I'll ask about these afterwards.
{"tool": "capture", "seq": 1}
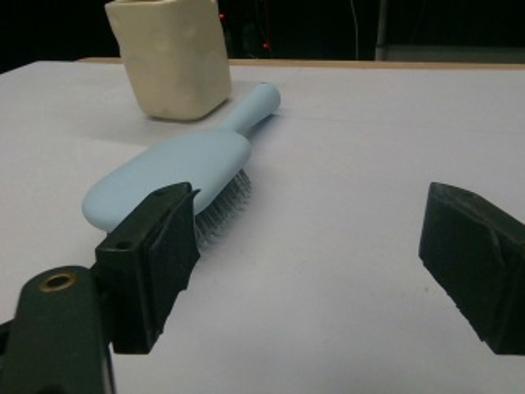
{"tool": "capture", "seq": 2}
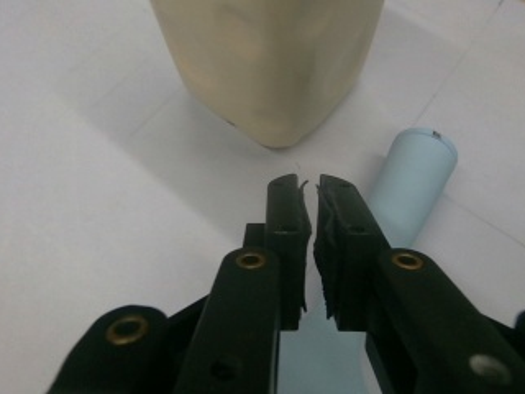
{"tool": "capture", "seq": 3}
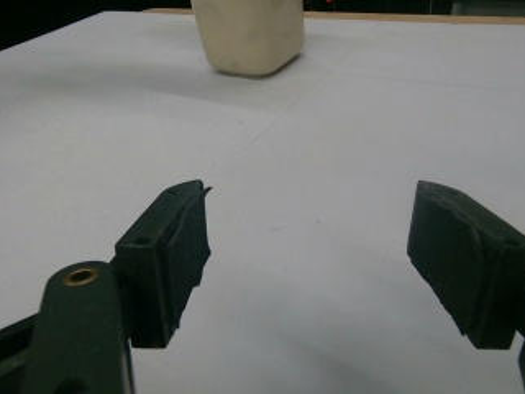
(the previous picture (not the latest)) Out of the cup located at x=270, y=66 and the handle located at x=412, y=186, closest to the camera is the cup.
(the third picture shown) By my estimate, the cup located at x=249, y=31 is 294 mm from the camera.
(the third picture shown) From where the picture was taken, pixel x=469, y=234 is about 74 mm away.
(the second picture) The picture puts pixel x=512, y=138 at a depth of 183 mm.
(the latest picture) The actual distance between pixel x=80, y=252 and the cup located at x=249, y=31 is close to 212 mm.
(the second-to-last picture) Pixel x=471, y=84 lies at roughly 197 mm from the camera.
